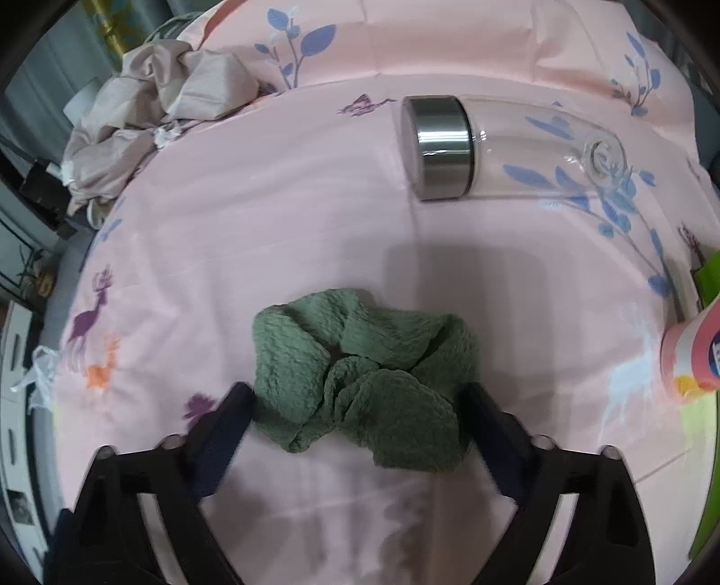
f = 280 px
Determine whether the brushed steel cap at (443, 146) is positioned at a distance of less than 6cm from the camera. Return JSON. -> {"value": false}
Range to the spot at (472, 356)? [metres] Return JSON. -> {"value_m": 0.105}
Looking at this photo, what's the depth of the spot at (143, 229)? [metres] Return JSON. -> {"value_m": 0.202}
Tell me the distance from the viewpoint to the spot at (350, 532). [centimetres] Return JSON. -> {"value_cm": 9.6}
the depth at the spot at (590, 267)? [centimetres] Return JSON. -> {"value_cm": 12.5}
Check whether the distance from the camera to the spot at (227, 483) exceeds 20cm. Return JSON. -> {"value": false}
